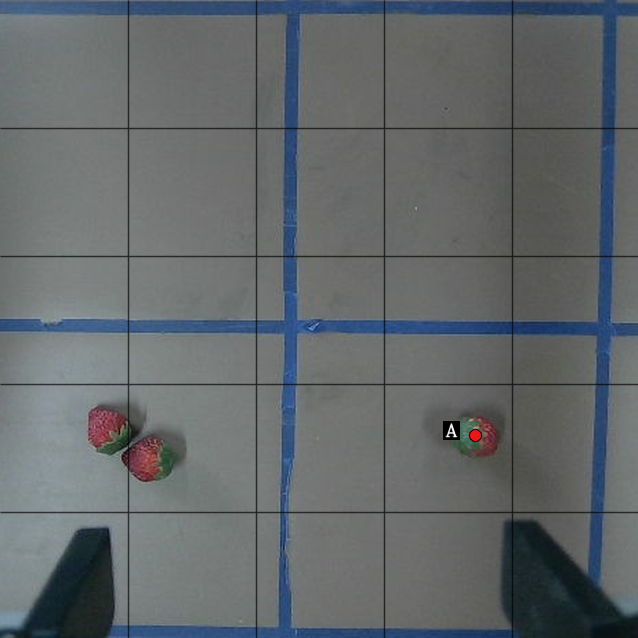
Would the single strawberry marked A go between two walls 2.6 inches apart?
Yep
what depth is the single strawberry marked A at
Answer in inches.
Looks like 18.2 inches.
